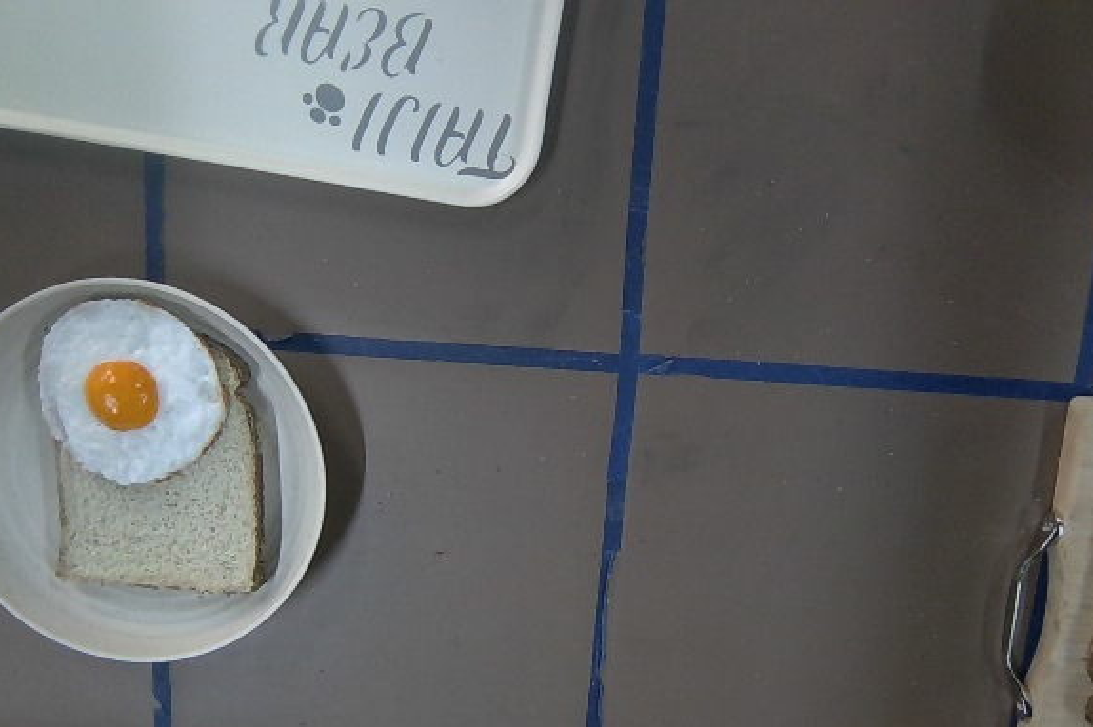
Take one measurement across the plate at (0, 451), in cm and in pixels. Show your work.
True size: about 19.9 cm
Edges: (137, 280), (137, 661)
Size in pixels = 661 - 280 = 381 px
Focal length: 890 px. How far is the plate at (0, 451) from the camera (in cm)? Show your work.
Distance = focal length * true size / size in pixels = 890 * 19.9 / 381 = 46.5 cm
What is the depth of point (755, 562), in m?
0.479
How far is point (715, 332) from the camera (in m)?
0.455
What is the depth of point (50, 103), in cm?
43.4
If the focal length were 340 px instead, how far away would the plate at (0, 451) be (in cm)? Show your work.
Distance = focal length * true size / size in pixels = 340 * 19.9 / 381 = 17.8 cm
